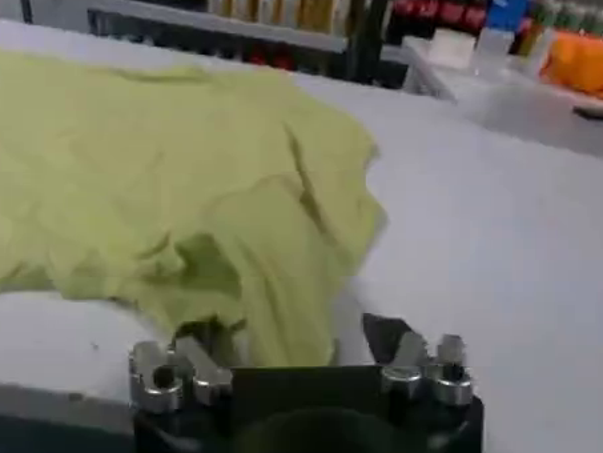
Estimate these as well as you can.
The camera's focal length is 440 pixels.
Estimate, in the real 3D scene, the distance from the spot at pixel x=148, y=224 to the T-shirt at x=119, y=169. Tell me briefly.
~8 cm
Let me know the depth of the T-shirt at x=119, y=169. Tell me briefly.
36 cm.
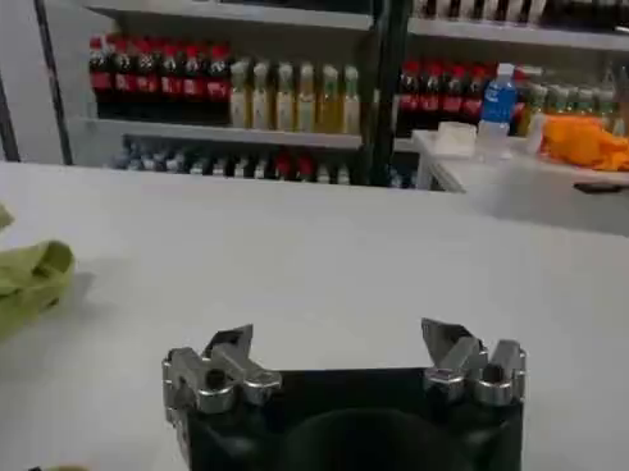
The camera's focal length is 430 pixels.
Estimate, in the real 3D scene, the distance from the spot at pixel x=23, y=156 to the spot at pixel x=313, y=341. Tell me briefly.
~225 cm
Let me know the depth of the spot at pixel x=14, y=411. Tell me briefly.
27 cm.
